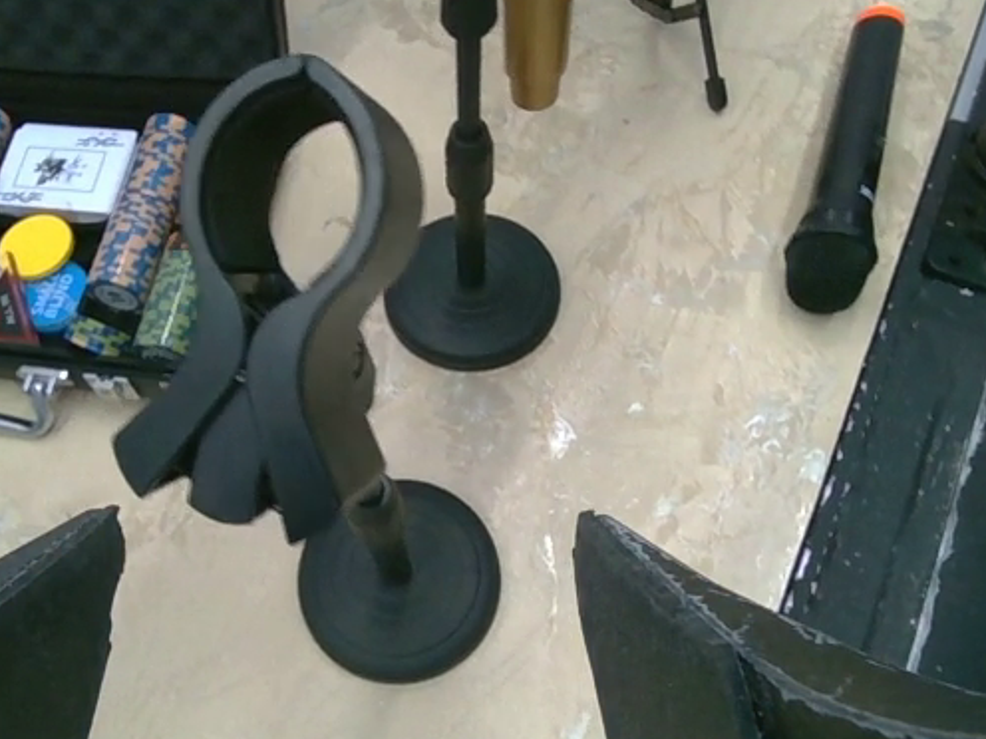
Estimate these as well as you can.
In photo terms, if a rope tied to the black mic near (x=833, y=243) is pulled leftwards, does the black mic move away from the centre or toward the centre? Toward the centre
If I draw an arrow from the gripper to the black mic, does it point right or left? Right
